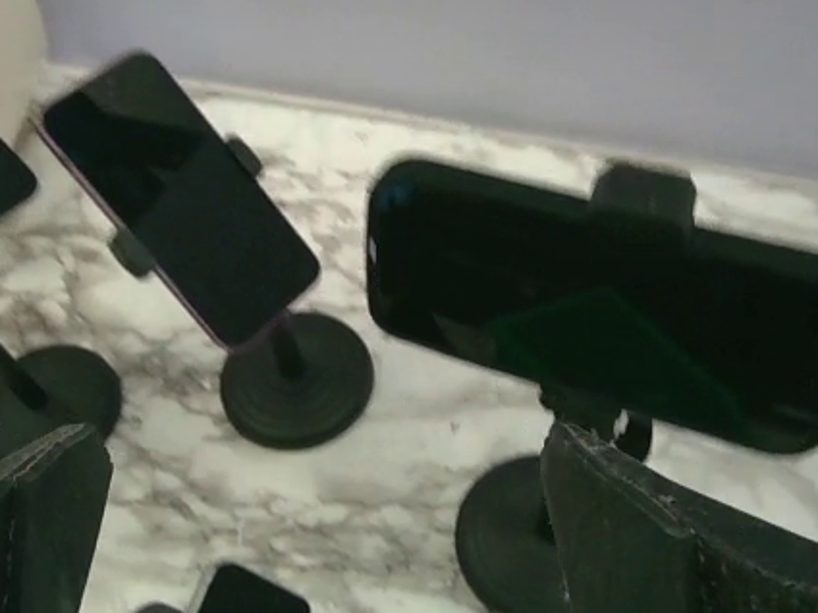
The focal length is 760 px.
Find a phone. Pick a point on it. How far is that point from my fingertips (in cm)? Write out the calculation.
Where the fingertips would meet: at (319, 444), depth ~ 14.9 cm
Phone: at (126, 132), depth ~ 36.0 cm
Ahead = object depth - fingertip depth = 36.0 - 14.9 = 21.1 cm
Right of the fingertips ~ -10.1 cm
Down from the fingertips ~ -12.1 cm
Straight-line distance = sqrt(ahead**2 + right**2 + down**2) = sqrt(21.1**2 + (-10.1)**2 + (-12.1)**2) = 26.3 cm
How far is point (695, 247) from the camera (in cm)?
19.4
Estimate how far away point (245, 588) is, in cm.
37.3
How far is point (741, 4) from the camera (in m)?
0.52
